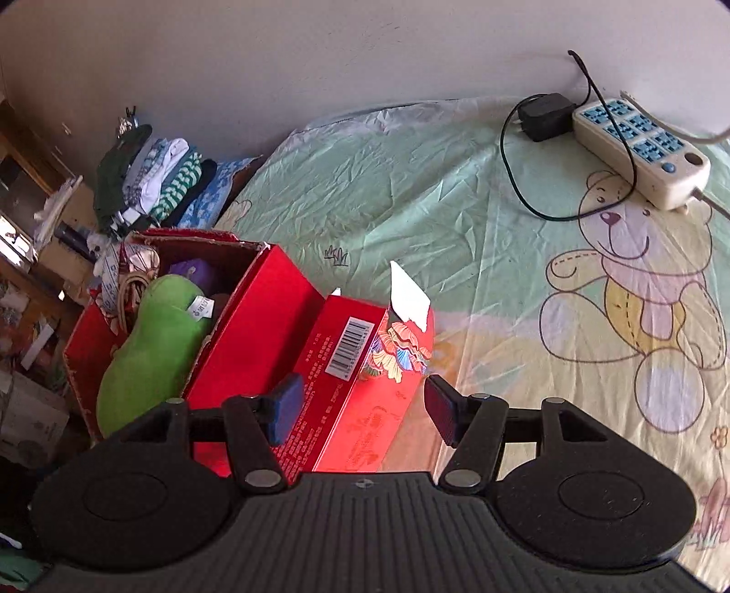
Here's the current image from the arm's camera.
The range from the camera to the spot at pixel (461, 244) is 302 mm.
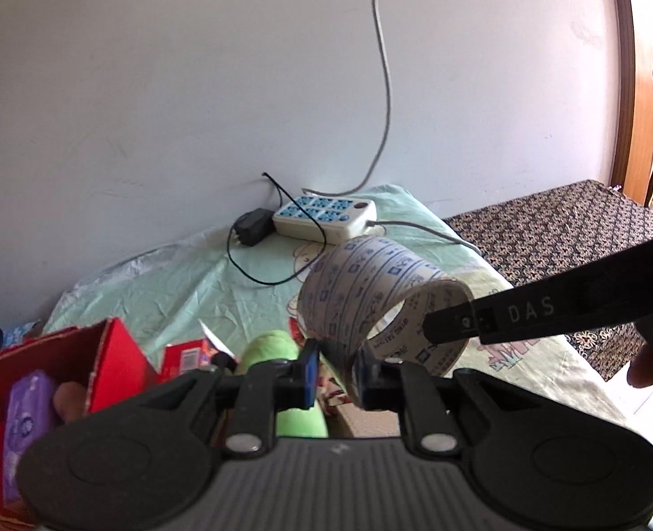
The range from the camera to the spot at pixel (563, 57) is 579 mm.
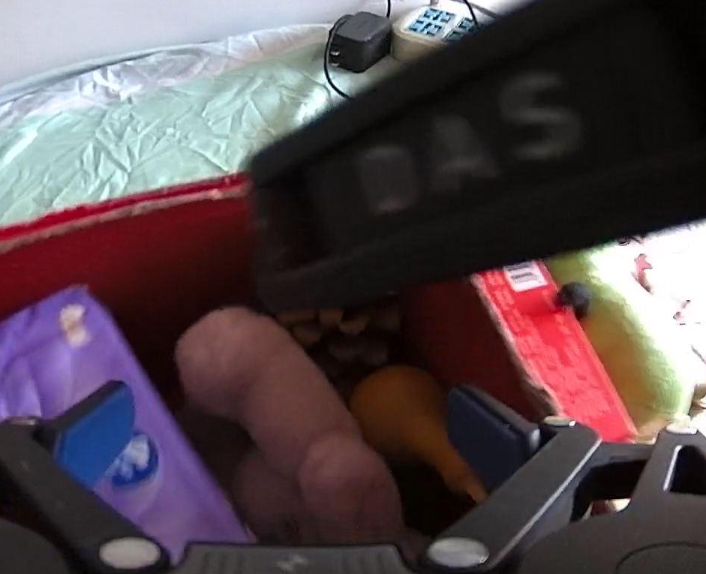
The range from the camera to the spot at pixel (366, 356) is 215 mm.
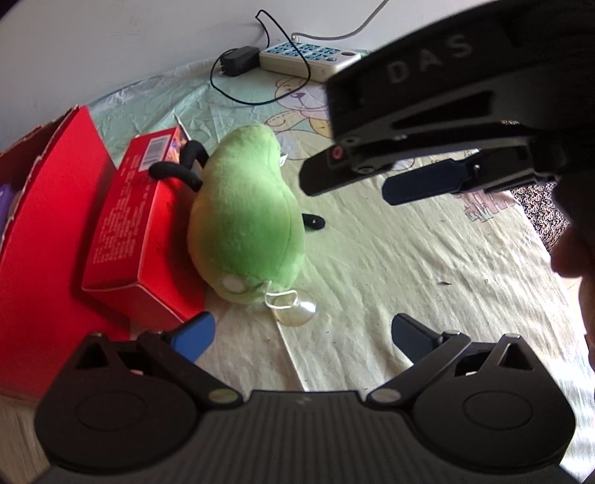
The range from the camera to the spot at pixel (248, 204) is 147 mm.
